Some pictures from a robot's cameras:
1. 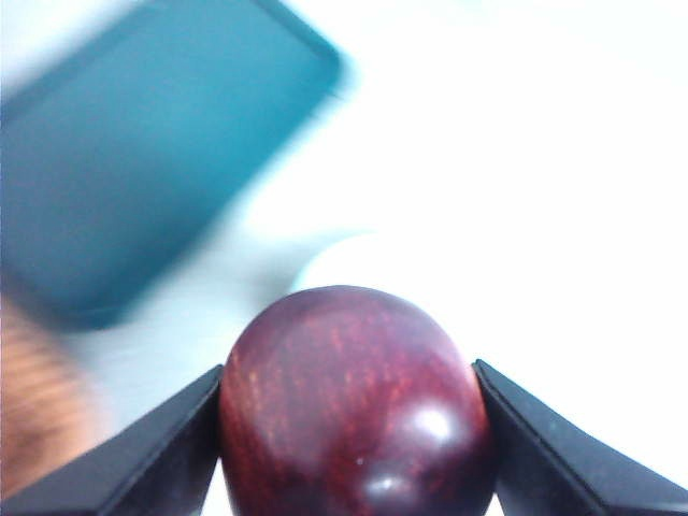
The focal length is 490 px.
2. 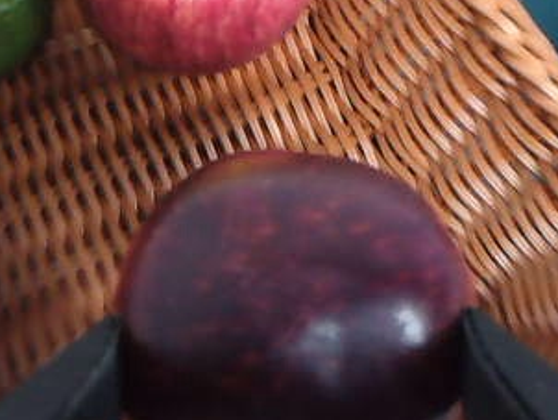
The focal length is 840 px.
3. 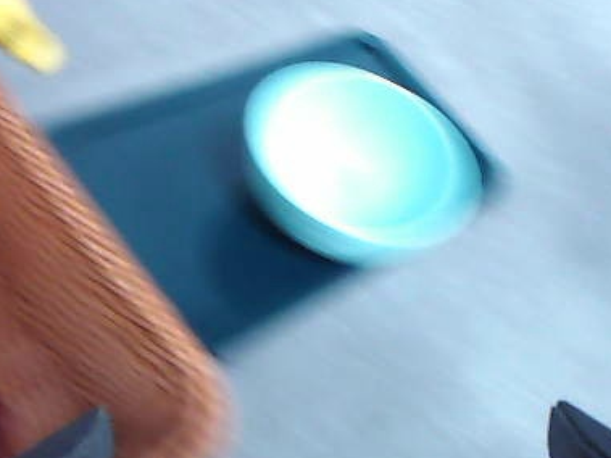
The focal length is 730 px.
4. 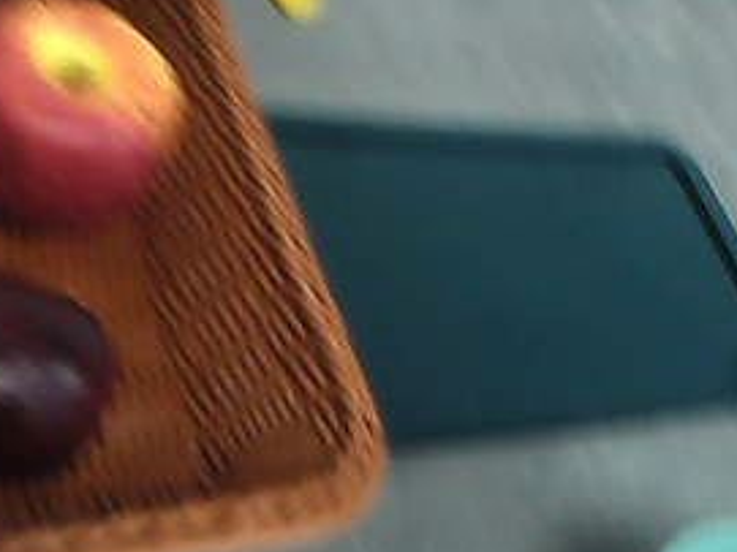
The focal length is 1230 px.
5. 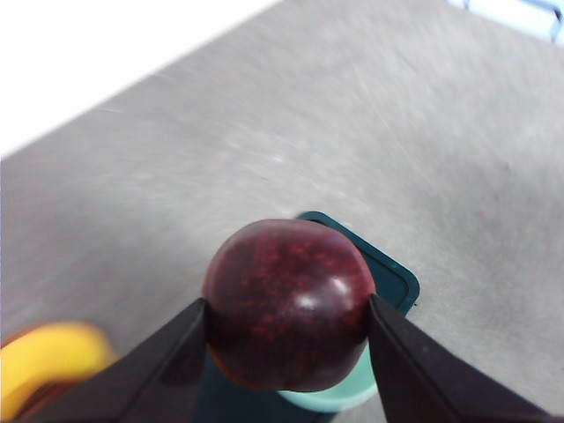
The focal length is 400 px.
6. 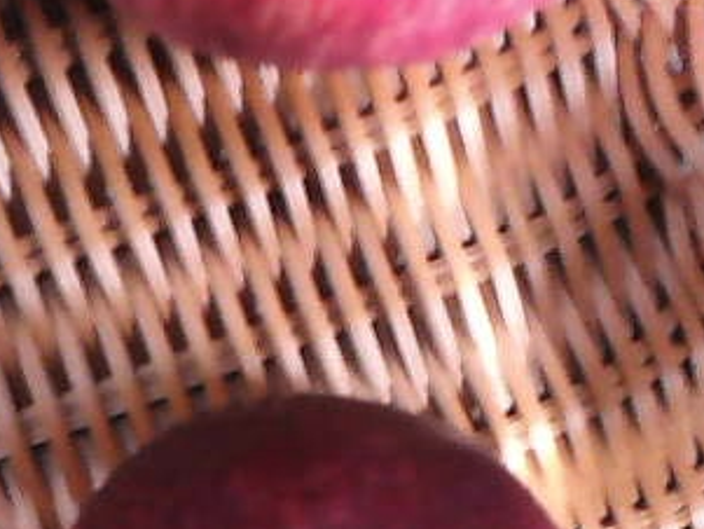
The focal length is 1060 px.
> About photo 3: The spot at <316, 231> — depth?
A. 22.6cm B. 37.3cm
B.
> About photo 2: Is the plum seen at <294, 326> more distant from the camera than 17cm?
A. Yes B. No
B.
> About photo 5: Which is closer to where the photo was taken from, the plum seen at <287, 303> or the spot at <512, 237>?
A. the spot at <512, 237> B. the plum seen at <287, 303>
B.
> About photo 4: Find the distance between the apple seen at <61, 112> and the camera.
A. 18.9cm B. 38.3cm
B.
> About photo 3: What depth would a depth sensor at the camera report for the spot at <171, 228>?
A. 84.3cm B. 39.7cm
B.
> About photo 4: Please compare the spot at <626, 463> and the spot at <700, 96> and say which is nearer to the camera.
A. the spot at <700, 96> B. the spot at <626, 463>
B.
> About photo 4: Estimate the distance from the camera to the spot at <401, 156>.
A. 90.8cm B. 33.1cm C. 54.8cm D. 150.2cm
C.
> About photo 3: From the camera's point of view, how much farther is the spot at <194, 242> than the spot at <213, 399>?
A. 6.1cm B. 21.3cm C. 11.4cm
C.
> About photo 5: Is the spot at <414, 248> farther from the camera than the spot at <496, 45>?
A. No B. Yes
A.
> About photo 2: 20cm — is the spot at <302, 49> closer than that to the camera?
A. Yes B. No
B.
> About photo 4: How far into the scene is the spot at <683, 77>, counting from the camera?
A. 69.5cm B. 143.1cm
A.
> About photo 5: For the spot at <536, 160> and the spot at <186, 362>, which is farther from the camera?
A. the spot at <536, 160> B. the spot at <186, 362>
A.
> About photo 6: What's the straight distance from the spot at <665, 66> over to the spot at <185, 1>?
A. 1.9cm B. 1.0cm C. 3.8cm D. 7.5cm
D.
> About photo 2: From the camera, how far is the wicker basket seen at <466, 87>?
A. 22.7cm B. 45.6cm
A.
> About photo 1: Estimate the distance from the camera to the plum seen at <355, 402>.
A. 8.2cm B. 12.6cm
A.
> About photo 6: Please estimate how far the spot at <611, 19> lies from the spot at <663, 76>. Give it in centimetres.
1.1cm
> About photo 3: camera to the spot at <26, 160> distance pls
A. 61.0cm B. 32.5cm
B.
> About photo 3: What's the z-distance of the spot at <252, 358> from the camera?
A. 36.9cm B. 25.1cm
A.
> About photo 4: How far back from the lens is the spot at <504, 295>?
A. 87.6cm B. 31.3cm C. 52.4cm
C.
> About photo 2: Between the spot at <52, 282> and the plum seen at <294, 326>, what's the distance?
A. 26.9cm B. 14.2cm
B.
